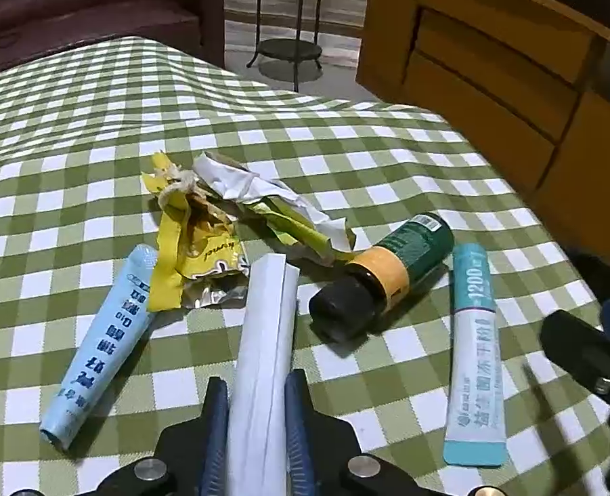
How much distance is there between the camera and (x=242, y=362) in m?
0.120

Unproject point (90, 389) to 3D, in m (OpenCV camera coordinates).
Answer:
(-0.063, 0.042, 0.106)

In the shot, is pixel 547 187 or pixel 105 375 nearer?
pixel 105 375

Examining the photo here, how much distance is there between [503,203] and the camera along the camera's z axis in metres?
0.224

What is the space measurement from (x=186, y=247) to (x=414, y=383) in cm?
9.9

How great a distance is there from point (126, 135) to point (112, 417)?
0.169 meters

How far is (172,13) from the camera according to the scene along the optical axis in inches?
53.50

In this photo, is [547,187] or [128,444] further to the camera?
[547,187]

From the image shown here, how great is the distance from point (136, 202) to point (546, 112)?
1.169 metres

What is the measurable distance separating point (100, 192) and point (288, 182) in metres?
0.095

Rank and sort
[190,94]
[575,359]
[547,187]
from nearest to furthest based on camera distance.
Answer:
[575,359], [190,94], [547,187]

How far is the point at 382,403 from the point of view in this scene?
0.131 m

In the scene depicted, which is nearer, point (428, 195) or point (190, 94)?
point (428, 195)

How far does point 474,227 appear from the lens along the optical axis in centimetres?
20.0

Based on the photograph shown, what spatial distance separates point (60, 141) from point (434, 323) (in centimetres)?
23.9

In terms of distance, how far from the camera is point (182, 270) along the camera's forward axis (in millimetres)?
149

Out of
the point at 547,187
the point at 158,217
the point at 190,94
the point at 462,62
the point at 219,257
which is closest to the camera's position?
the point at 219,257

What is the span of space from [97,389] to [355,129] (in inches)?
8.01

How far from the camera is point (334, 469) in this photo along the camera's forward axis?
0.077 meters

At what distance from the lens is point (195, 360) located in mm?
134

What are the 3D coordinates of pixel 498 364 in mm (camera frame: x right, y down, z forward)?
(72, 40, 136)

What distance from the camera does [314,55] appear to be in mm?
1628

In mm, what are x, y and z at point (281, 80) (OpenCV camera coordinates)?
(-83, -715, 1676)
